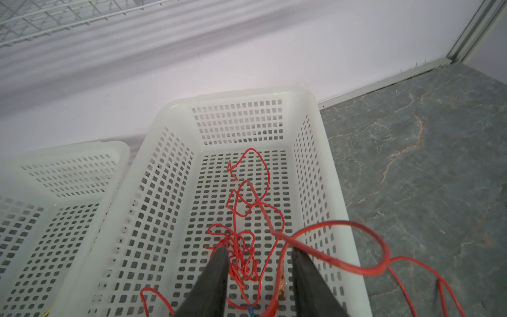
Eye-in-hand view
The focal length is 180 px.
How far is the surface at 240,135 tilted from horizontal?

about 77 deg

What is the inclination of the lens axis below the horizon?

about 54 deg

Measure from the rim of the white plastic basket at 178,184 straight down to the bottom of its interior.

about 10 cm

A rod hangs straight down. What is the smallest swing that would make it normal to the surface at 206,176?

about 4 deg

